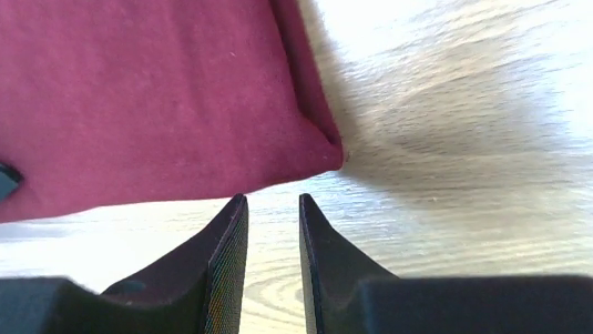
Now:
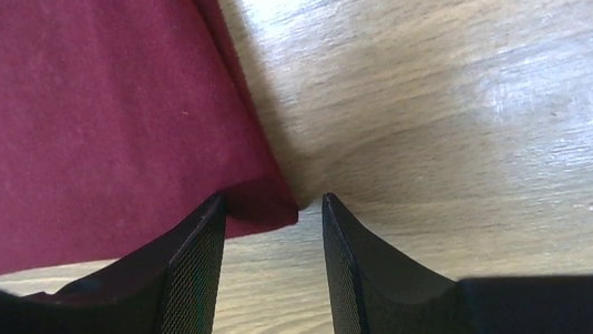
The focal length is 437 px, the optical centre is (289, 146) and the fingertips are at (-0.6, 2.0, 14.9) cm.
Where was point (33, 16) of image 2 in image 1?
out of view
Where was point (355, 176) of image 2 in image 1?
[410, 125]
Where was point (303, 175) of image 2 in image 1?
[356, 124]
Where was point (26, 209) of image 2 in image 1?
[94, 148]
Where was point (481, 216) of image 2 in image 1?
[543, 172]
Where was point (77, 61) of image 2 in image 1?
[147, 3]
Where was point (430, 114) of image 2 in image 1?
[494, 59]
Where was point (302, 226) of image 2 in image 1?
[354, 177]
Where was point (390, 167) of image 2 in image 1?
[448, 115]
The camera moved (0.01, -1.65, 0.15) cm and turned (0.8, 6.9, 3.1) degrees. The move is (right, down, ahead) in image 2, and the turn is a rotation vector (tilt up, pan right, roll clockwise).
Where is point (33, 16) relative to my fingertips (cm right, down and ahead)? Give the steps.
In image 1: out of view, so can't triangulate
Depth by eye ≈ 15.5 cm
Right of the camera = (x - centre x) · depth / focal length = (33 - 289) · 15.5 / 437 = -9.1 cm
Down from the camera = (y - centre y) · depth / focal length = (16 - 146) · 15.5 / 437 = -4.6 cm
From the fingertips = (right, down, depth) - fingertips = (-9.1, -4.6, 15.5) - (-0.6, 2.0, 14.9) = (-8.5, -6.6, 0.6) cm
Between the fingers? no
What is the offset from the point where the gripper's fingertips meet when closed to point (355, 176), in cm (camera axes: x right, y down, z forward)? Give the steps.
In image 1: (410, 125)
Lens distortion: small
Without the rotation = (410, 125) rotated by (-0.8, -6.9, -3.1) degrees = (354, 127)
Disparity in y = 127 - 176 = -49 px
Pixels from centre = 127 - 146 = -19 px
Depth = (focal length · move down - pixels from centre · move ahead) / disparity = (437 · (-1.65) - (-19) · 0.15) / (-49) = (-721.05 - (-2.85)) / (-49) = -718.2 / (-49) = 14.7 cm
Right of the camera = (x - centre x) · depth / focal length = (355 - 289) · 14.7 / 437 = 2.2 cm
Down from the camera = (y - centre y) · depth / focal length = (176 - 146) · 14.7 / 437 = 1.0 cm
From the fingertips = (right, down, depth) - fingertips = (2.2, 1.0, 14.7) - (-0.6, 2.0, 14.9) = (2.8, -1.0, -0.2) cm
Between the fingers? maybe
